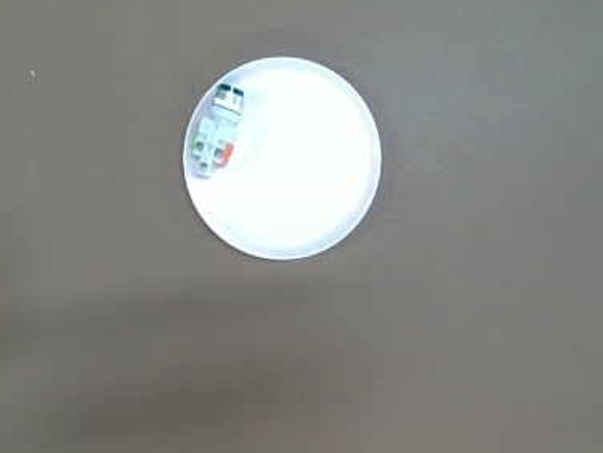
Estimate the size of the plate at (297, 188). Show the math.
Real size: about 18.4 cm
Edges: (282, 58), (282, 259)
Size in the image = 259 - 58 = 201 px
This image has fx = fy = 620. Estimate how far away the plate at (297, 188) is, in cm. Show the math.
Depth = focal length * real size / size in the image = 620 * 18.4 / 201 = 56.8 cm
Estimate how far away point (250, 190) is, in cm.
59.8
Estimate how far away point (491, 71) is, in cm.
57.3
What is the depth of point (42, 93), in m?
0.589
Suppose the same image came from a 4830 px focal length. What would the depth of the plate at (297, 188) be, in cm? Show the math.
Depth = focal length * real size / size in the image = 4830 * 18.4 / 201 = 442.1 cm
